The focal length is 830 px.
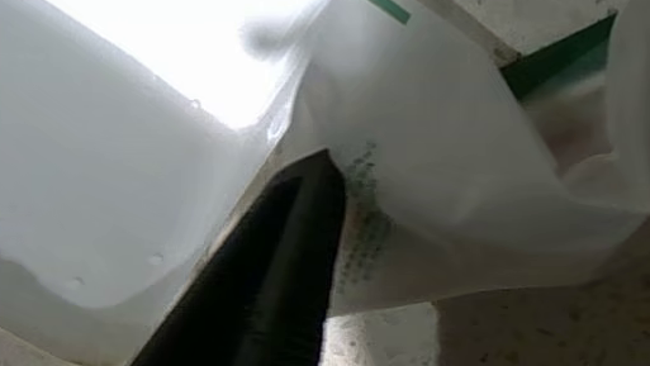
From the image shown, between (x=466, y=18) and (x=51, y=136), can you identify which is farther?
(x=51, y=136)

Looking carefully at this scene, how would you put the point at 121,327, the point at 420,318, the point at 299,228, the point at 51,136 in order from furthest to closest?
the point at 51,136 → the point at 121,327 → the point at 420,318 → the point at 299,228

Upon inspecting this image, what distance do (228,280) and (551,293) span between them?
69mm

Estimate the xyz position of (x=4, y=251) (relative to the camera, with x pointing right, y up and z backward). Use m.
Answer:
(-0.080, -0.018, -0.229)

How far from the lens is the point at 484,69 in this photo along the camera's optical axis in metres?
0.12

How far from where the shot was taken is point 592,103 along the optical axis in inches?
4.84

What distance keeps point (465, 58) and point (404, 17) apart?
0.037ft

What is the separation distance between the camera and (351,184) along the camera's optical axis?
13.4 cm

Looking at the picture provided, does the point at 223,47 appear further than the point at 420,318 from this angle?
Yes

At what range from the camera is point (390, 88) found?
12.8 centimetres

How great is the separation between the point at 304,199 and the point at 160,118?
0.569 feet

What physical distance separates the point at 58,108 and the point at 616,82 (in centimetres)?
19.5

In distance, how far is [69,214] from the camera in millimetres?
246

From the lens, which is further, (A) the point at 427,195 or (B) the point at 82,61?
(B) the point at 82,61

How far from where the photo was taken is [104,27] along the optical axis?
0.29 metres

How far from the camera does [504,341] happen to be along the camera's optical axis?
15.9cm

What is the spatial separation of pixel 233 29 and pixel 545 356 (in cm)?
16.6

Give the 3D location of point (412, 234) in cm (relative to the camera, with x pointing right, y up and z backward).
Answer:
(1.4, -0.8, -13.4)

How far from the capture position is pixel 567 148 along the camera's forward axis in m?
0.12

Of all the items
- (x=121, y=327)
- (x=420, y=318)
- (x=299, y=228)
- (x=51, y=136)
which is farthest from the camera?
(x=51, y=136)

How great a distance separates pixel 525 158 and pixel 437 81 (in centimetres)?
1.8

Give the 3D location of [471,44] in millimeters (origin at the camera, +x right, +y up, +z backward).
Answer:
(23, 21, -126)

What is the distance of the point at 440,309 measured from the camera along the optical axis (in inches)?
6.29
